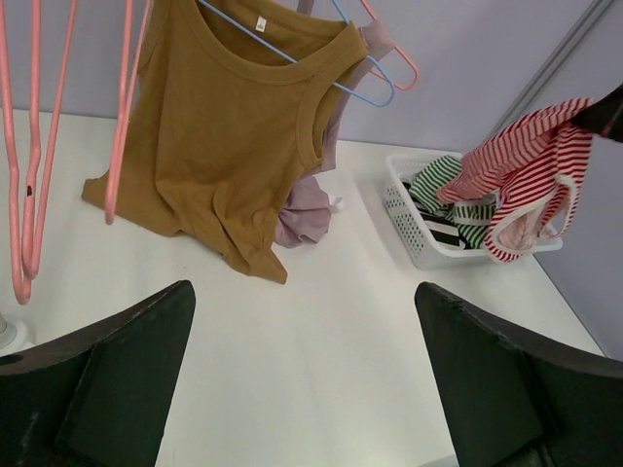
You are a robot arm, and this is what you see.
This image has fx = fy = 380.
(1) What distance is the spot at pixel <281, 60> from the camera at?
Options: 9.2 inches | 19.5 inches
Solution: 19.5 inches
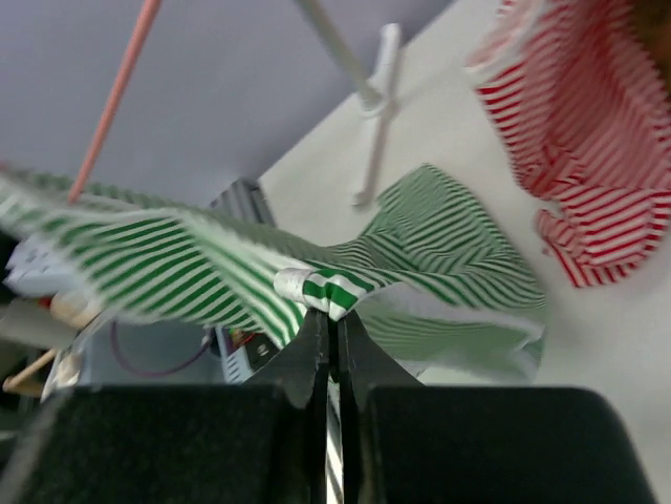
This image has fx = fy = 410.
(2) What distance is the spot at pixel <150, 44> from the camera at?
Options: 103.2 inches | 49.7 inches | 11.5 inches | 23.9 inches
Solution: 23.9 inches
